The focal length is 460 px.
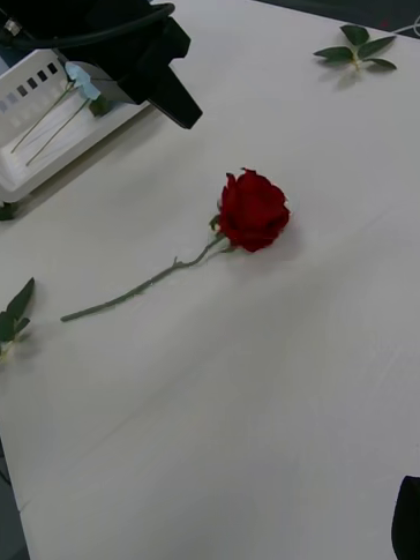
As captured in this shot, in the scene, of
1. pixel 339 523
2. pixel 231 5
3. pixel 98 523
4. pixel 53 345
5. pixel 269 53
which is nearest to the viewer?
pixel 339 523

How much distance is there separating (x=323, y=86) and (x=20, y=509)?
63.4cm

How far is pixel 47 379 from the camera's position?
522mm

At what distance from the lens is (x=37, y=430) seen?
0.488m

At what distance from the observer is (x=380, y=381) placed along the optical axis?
0.386 metres

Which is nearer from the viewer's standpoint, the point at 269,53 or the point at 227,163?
the point at 227,163

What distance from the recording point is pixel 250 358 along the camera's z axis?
1.445 ft

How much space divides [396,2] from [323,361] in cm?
211.5

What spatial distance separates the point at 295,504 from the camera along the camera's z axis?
358 mm

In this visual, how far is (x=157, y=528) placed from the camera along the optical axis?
0.385 meters

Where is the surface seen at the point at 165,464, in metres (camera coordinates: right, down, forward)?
(-0.041, 0.168, 0.413)

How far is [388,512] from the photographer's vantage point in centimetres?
33.4

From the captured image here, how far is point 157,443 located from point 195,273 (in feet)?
0.635

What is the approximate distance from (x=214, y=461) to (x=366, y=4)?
2.265 meters

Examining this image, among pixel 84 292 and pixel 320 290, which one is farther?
pixel 84 292

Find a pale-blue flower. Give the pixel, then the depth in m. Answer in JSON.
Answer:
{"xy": [79, 83], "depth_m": 0.689}

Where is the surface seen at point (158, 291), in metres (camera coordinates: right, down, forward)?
(-0.061, 0.013, 0.533)

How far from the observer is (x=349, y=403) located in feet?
1.262
